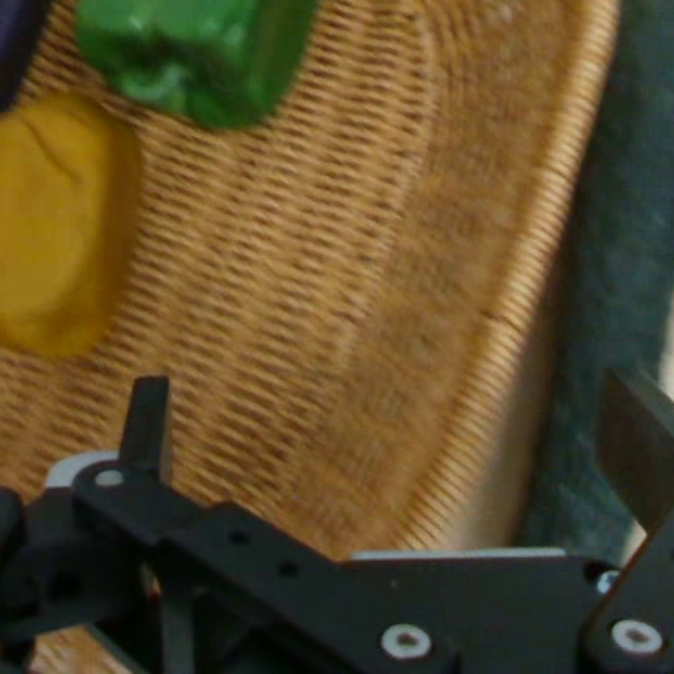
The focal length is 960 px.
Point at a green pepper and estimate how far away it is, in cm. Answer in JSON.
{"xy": [200, 5], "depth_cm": 29.5}
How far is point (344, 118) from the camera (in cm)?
34.5
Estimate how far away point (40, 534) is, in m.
0.13
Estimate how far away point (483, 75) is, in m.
0.32
